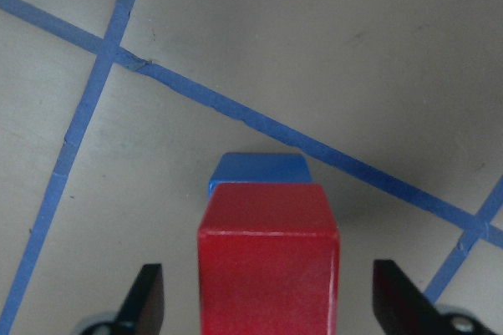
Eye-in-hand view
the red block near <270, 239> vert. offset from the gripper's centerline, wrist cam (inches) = up: 1
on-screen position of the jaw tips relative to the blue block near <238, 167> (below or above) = below
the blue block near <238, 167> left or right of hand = left
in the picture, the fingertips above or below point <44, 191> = below
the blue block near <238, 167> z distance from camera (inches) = 8
